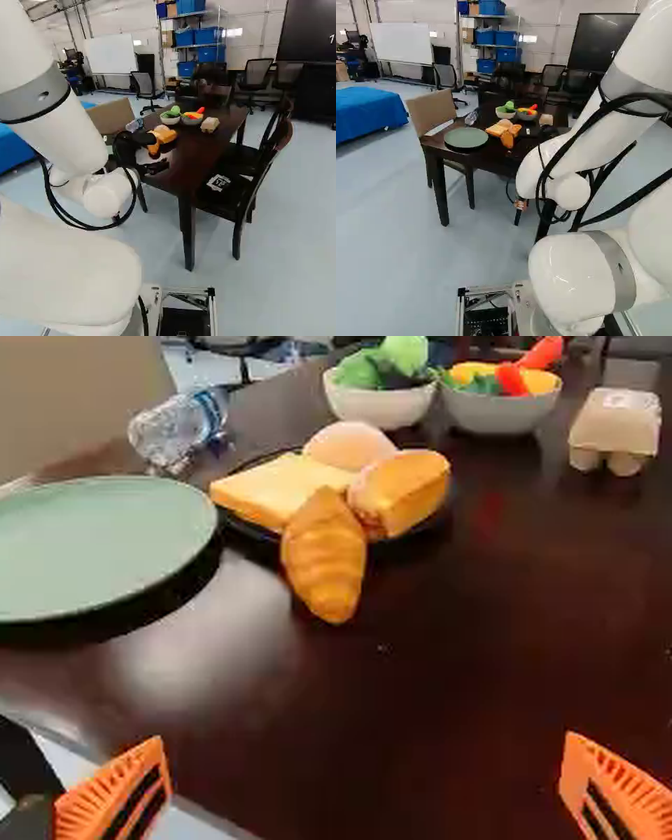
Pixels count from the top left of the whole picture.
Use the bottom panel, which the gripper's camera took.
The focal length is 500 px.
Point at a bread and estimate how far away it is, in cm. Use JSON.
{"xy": [278, 487], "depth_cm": 47.8}
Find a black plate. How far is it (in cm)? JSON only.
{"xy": [255, 531], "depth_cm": 45.7}
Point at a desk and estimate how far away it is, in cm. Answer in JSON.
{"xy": [597, 671], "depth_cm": 33.5}
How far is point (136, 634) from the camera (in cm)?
37.1
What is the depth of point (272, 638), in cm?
36.7
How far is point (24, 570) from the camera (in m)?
0.427
